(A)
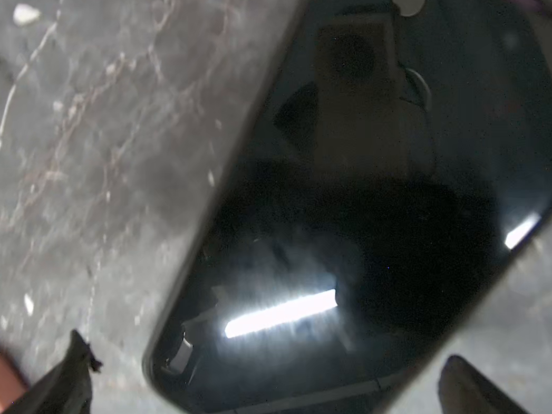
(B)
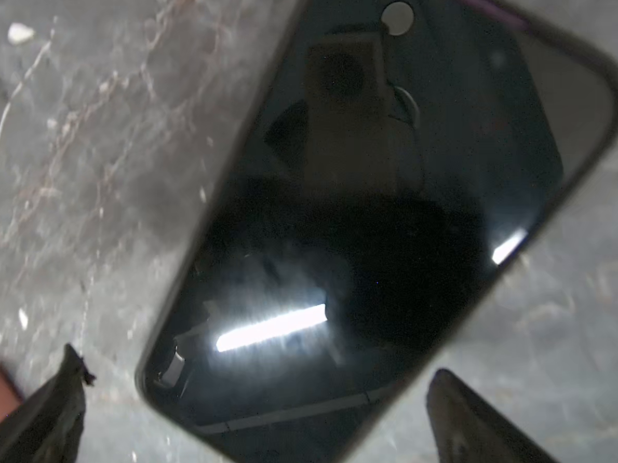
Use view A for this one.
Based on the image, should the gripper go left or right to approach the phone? right
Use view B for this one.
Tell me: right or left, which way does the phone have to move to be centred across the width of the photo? left
